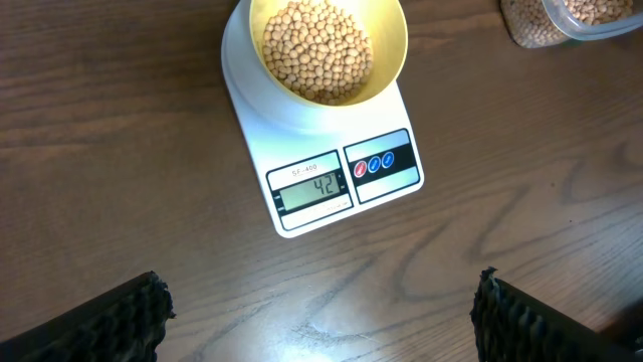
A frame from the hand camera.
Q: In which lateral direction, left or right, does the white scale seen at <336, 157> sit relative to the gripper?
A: Right
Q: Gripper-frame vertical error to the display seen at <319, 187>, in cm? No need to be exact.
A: Down by 6 cm
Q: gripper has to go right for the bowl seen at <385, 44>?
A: Yes
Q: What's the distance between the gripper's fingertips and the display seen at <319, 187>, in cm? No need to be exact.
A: 20 cm
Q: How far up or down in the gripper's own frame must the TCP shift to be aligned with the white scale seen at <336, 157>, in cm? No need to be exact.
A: Down by 4 cm
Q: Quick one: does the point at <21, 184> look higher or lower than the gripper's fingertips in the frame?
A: Higher
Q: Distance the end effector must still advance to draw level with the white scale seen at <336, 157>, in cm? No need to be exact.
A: 20 cm
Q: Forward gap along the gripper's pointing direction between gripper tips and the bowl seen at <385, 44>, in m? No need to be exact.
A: 0.22 m
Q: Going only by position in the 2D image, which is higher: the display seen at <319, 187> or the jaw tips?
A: The display seen at <319, 187>
